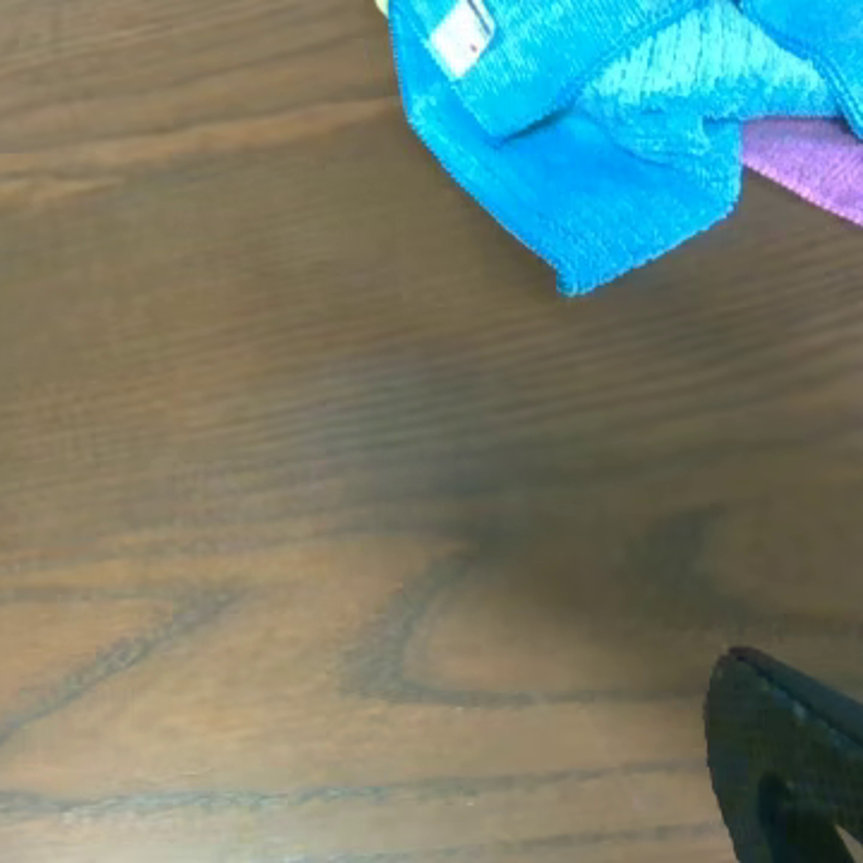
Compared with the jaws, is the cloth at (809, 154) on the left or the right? right
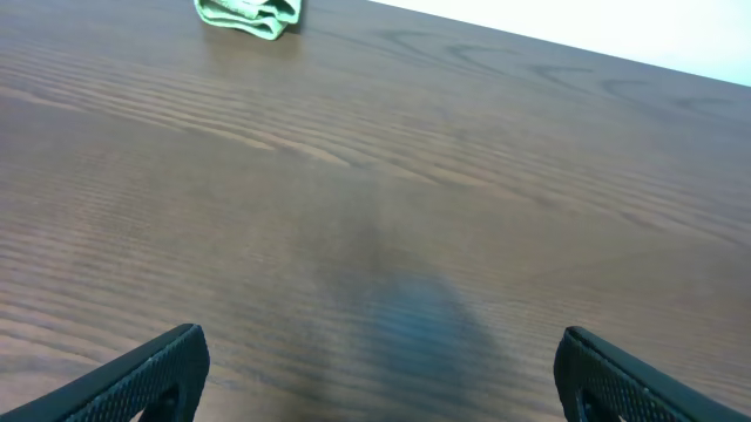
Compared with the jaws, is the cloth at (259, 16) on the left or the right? left
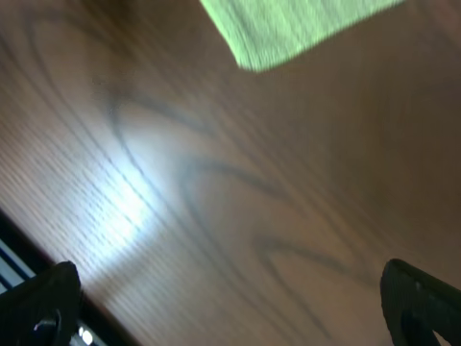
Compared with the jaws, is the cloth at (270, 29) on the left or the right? right
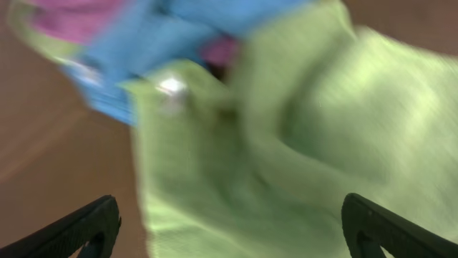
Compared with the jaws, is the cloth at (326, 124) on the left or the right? right
